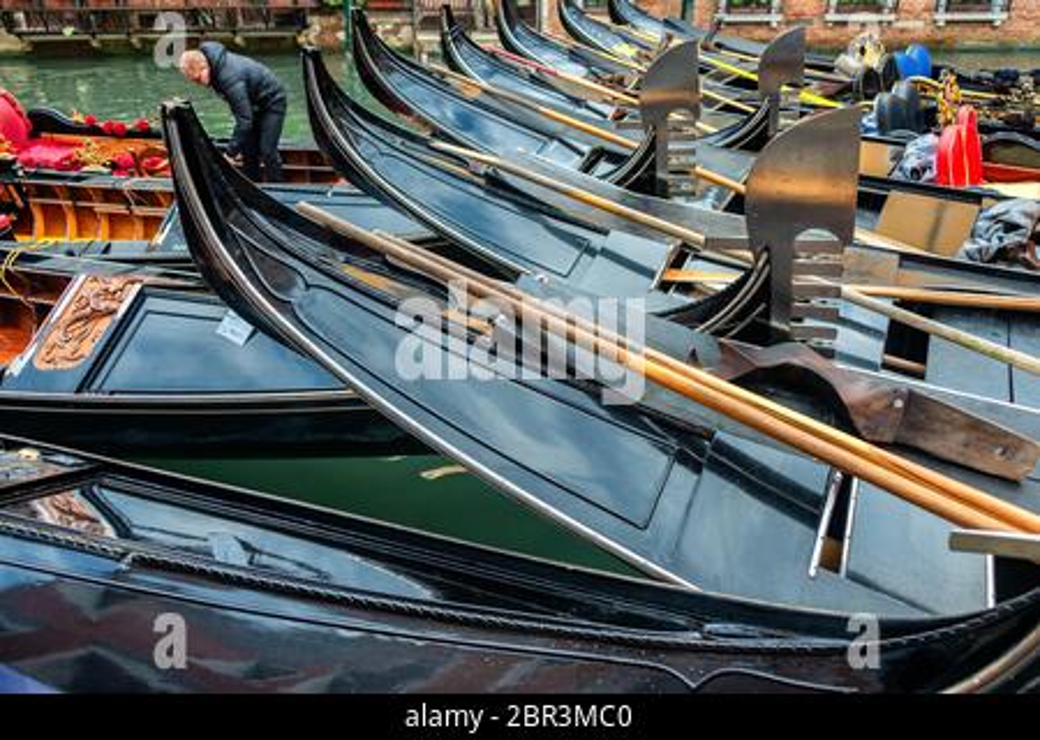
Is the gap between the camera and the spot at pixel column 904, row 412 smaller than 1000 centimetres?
Yes.

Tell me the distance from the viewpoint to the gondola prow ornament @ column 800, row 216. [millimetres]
4865 millimetres.

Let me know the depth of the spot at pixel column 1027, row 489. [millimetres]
4573 millimetres.

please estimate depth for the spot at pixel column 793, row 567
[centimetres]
459.0 centimetres.

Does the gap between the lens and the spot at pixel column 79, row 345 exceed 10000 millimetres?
No.

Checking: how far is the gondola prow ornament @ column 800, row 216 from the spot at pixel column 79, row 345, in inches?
130.0 inches.

